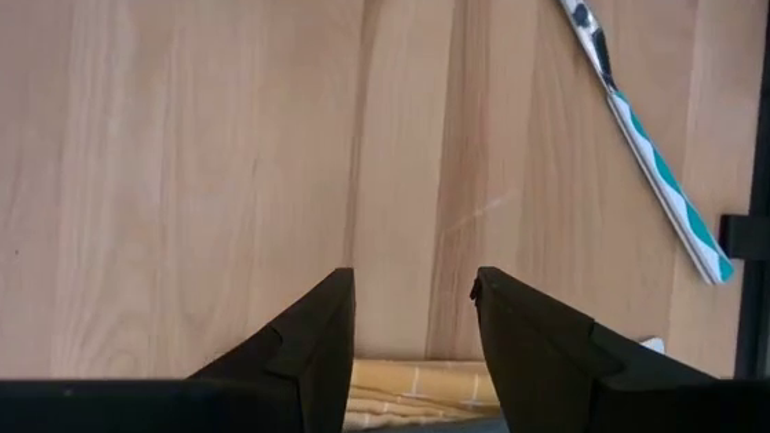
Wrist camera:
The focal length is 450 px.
Depth estimate for the patterned handle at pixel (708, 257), please.
It's about 9.6 inches away.
From the jaws, how far left or right is the patterned handle?
Approximately 6.9 inches to the right.
